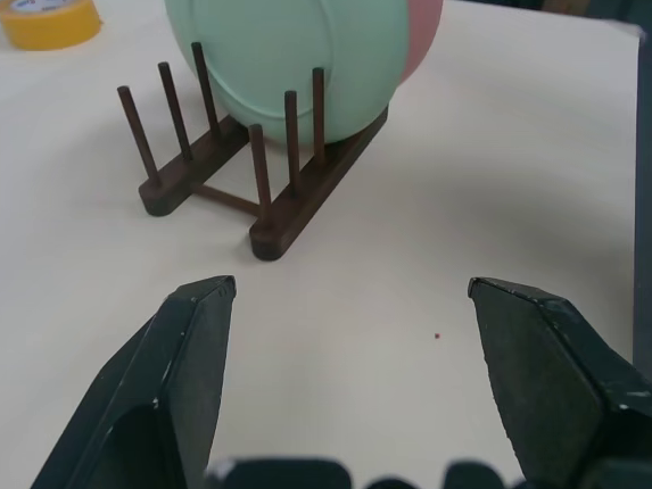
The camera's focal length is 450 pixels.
Measured from the camera, the point at [312, 436] is 0.21 m away.
The point at [219, 381] appears at a camera distance of 0.08 m.
The camera is separated from the point at [504, 196] by 0.33 m.
